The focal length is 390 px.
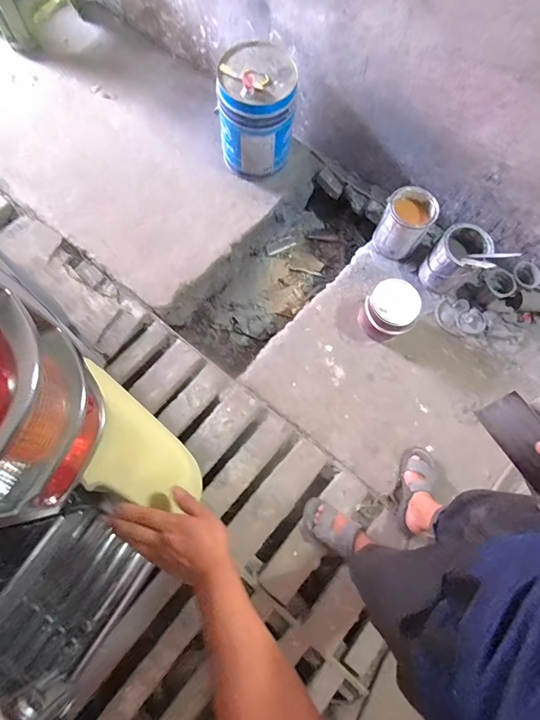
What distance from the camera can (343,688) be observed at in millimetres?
1106

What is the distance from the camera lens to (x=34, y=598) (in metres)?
0.593

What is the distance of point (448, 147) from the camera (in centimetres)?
128.7

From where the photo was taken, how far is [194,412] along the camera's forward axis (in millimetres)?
1338

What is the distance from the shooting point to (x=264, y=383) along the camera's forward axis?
1.329m

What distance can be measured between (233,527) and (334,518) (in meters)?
0.307

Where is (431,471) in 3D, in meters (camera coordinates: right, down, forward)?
(0.523, 0.360, 1.263)

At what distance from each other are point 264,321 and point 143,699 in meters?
1.302

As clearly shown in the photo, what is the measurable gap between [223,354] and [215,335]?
92 mm

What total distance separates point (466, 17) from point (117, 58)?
1.610 m

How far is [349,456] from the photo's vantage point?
50.82 inches

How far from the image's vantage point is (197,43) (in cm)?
165.4

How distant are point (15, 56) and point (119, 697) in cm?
253.5

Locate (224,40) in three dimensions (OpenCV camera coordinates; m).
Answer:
(-0.182, -1.266, 1.552)

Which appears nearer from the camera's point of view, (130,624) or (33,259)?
(130,624)

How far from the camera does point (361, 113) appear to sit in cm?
138.1

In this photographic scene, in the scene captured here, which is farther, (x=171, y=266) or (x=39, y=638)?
(x=171, y=266)

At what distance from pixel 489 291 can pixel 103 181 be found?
1550 millimetres

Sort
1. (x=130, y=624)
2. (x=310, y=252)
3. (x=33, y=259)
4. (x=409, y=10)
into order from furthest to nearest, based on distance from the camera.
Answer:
(x=310, y=252), (x=33, y=259), (x=130, y=624), (x=409, y=10)

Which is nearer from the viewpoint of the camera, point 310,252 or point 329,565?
point 329,565

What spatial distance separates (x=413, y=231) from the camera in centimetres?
133.2

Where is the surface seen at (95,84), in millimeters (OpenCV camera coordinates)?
(-774, -1224, 1737)

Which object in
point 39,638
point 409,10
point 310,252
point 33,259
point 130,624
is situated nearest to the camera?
point 39,638
